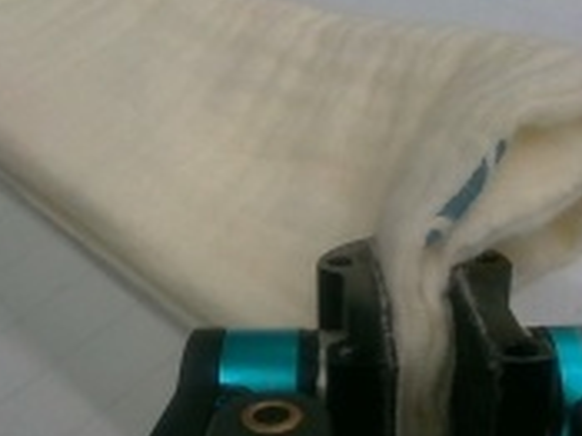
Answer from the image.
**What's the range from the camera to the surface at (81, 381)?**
about 6.8 inches

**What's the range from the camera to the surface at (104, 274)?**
about 7.7 inches

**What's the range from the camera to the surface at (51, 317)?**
about 7.4 inches

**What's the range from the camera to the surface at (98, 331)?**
about 7.2 inches

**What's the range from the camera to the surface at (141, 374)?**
about 6.8 inches

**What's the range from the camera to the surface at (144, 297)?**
about 7.4 inches

